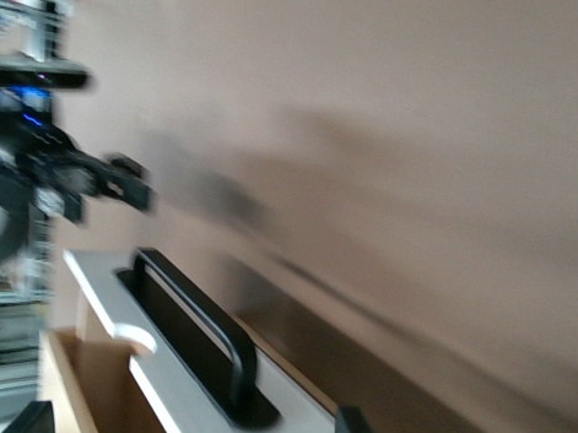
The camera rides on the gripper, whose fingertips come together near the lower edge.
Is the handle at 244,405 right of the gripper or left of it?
right
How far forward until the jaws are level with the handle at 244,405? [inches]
3.0
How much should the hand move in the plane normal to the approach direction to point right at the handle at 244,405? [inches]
right 0.8; down 1.3
